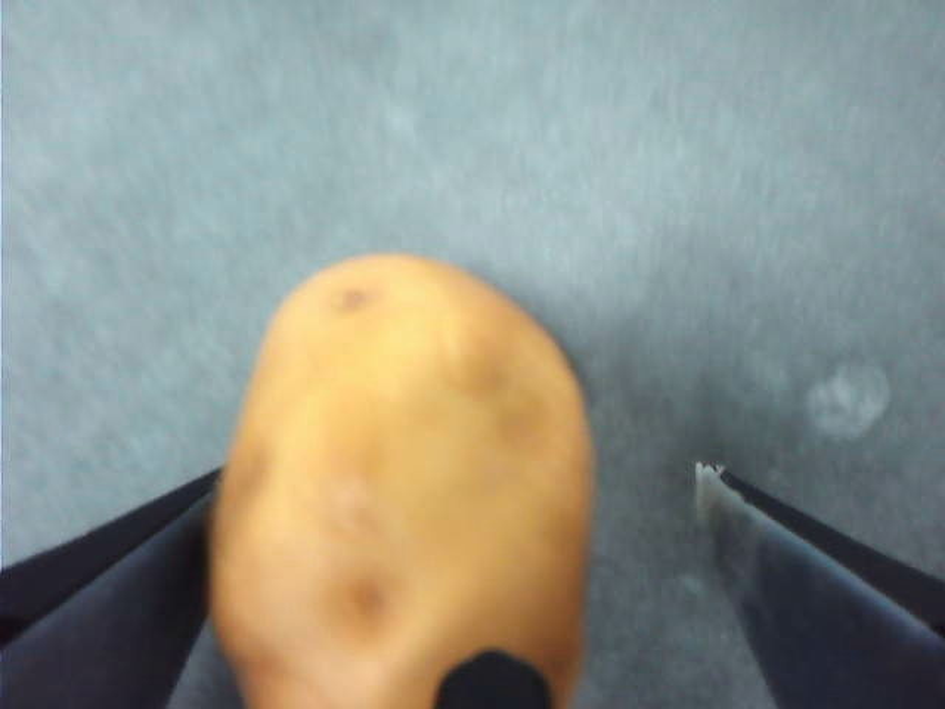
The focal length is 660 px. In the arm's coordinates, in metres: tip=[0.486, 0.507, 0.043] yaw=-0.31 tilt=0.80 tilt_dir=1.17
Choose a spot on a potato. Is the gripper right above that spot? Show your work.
Potato: pixel (400, 473)
Going straight down, the gripper lands at: (483, 480)
Error right in the image: about -0.016 m
Error up in the image: about -0.010 m
Image right, in the arm's axes = (cos(yaw), sin(yaw)) = (cos(-0.31), sin(-0.31)) = (0.952, -0.305)
Image up, in the arm's axes = (-sin(yaw), cos(yaw)) = (0.305, 0.952)
Move = error right * image right + error up * image up = -0.016 * (0.952, -0.305) + (-0.010) * (0.305, 0.952) = (-0.018, -0.005) m
New position = tip + move = (0.486, 0.507) + (-0.018, -0.005) = (0.468, 0.502) m
Distance to move = sqrt((-0.018)^2 + (-0.005)^2) = 0.019 m
Lined up (within 0.02 m)? 0.019 < 0.02, so yes
